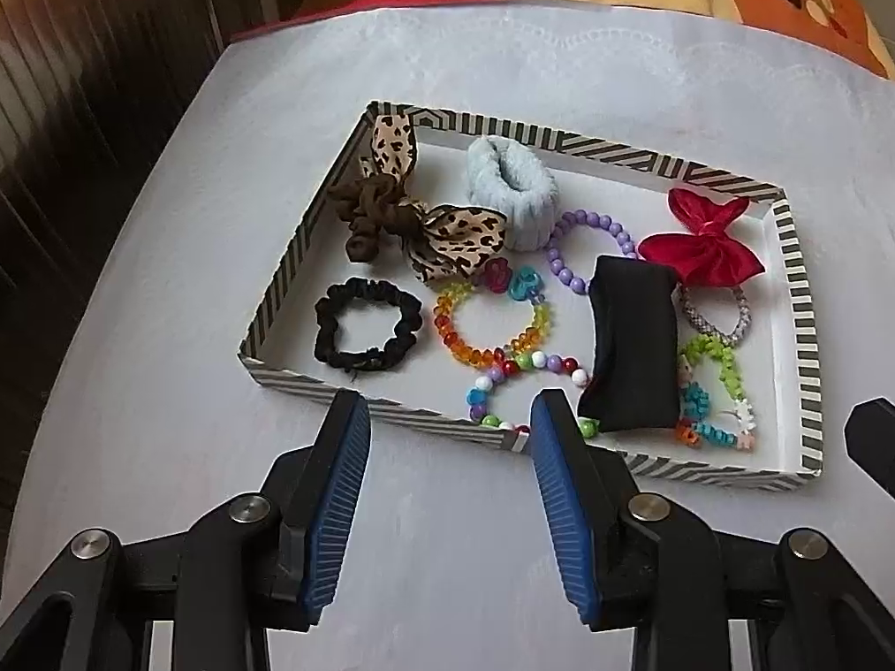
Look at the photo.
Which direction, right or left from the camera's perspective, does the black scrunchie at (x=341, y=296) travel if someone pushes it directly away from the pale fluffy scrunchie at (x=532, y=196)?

left

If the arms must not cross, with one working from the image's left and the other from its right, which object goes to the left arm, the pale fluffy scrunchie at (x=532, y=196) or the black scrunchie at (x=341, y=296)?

the black scrunchie

